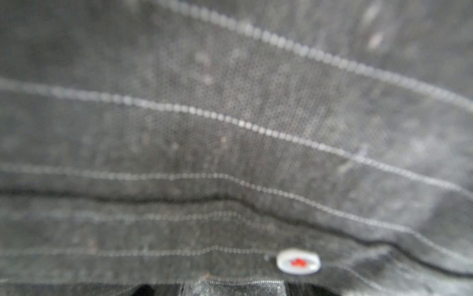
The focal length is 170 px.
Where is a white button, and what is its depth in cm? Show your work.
Position in the image: (296, 261)
Opposite edges: (276, 261), (320, 261)
Size in the image = 320 - 276 = 44 px
Actual size ~ 1.8 cm
Distance = focal length * actual size / size in the image = 170 * 1.8 / 44 = 7.0 cm
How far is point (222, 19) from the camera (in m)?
0.039
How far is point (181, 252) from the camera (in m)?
0.066
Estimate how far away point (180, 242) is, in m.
0.065
